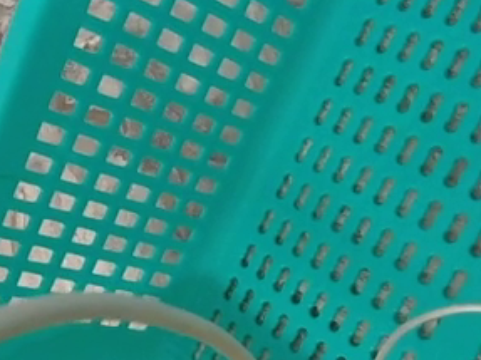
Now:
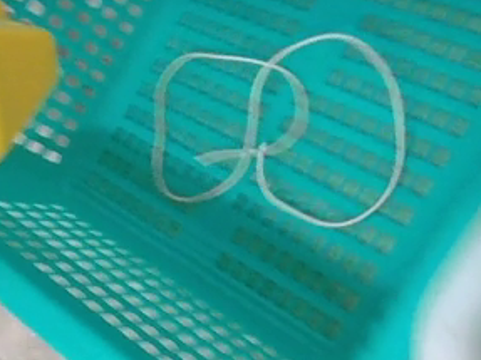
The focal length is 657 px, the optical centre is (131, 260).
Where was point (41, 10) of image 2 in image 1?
[97, 148]
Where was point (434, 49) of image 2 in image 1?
out of view
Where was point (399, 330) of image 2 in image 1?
out of view
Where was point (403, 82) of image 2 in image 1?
out of view
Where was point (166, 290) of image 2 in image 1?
out of view
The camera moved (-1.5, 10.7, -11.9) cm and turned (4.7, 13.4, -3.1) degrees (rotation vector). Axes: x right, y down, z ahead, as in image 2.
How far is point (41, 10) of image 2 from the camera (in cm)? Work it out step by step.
Same point in image 1: (97, 148)
Lens distortion: small
Corrected for the turn = (97, 148) rotated by (-4.7, -13.4, 3.1) degrees = (-56, 194)
Disparity in y = 194 - 10 = 184 px
Pixels from centre = 194 - 260 = -66 px
Depth = (focal length · move down - pixels from centre · move ahead) / disparity = (657 · 10.7 - (-66) · (-11.9)) / 184 = (7029.9 - 785.4) / 184 = 6244.5 / 184 = 33.9 cm
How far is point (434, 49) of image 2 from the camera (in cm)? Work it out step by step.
Same point in image 1: out of view, so can't triangulate
Depth ≈ 29.9 cm
